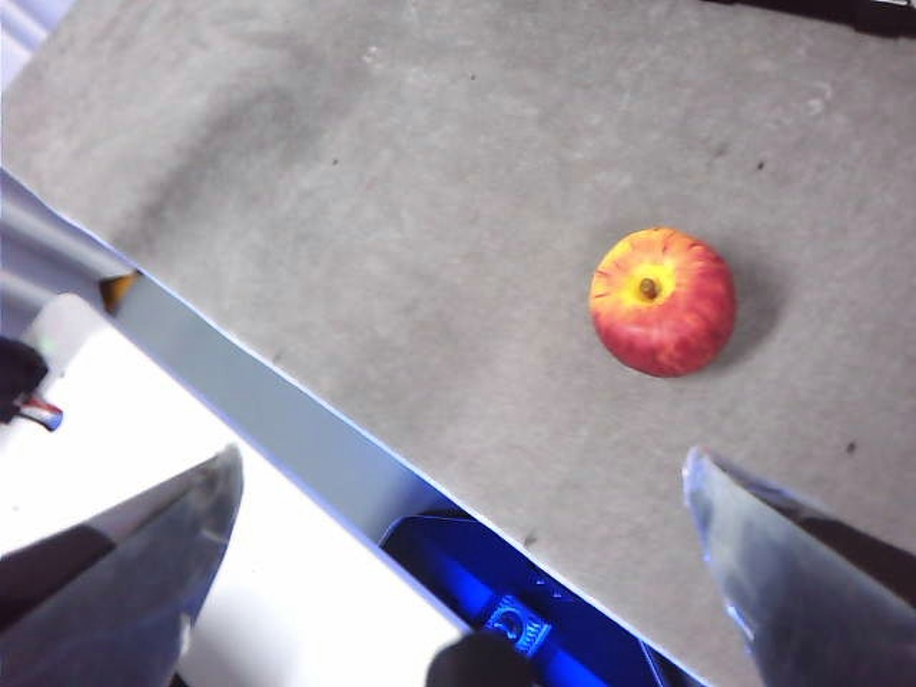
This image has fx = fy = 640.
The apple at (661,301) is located 19.8 cm from the end effector's fingertips.
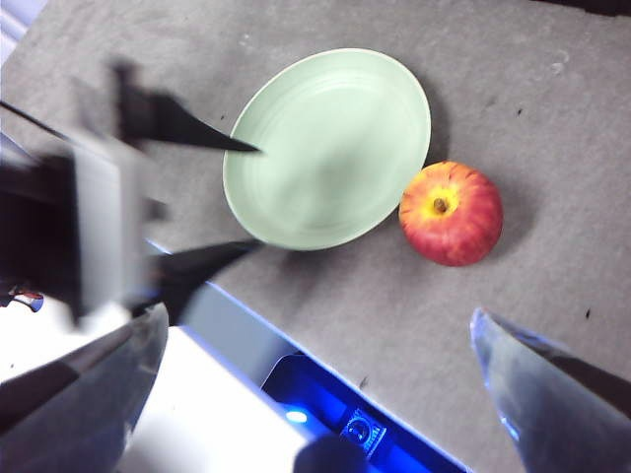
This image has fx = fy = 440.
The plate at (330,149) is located 30.9 cm from the end effector's fingertips.
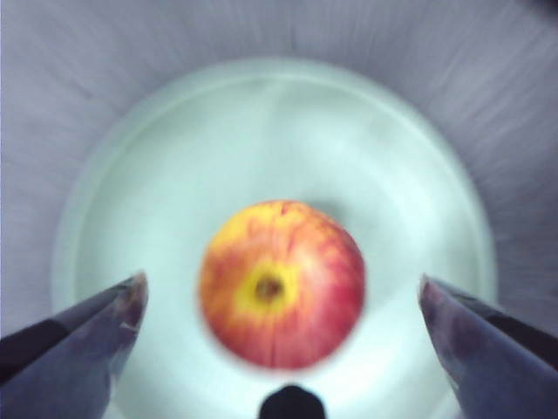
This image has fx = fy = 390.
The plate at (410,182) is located 9.4 cm from the end effector's fingertips.
